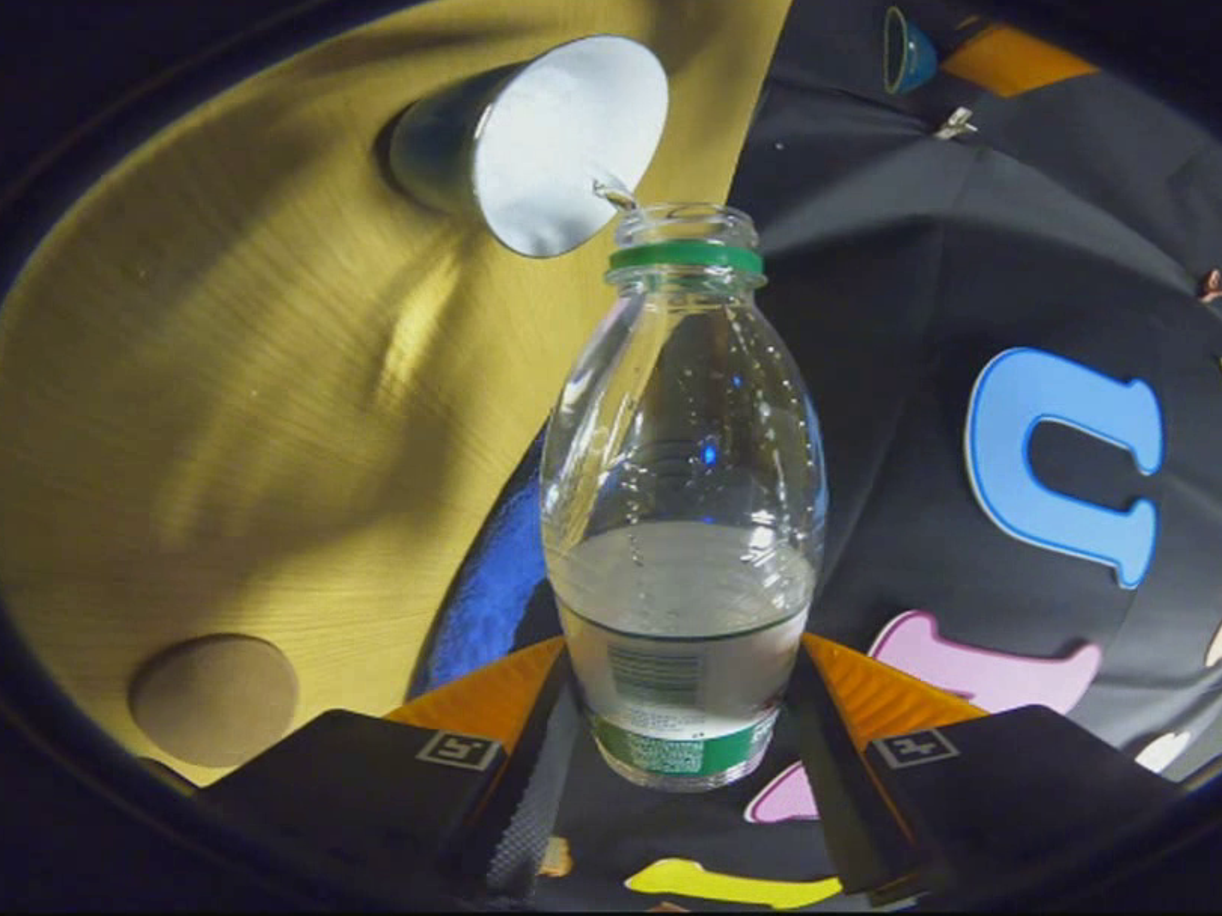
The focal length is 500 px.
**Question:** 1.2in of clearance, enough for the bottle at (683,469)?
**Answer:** No.

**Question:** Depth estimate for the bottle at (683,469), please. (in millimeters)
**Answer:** 91mm.

